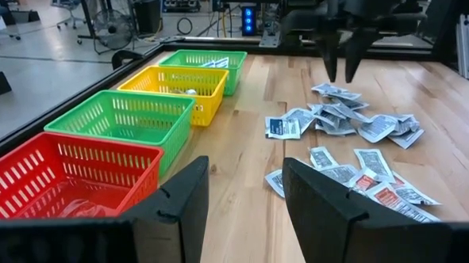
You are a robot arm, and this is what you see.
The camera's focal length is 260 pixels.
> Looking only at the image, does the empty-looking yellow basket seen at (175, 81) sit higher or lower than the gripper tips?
Higher
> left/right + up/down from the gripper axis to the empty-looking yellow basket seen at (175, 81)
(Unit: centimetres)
10.3 cm left, 3.6 cm down
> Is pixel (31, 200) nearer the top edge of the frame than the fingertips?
No
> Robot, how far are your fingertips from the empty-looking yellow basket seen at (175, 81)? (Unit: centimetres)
About 39.7 cm
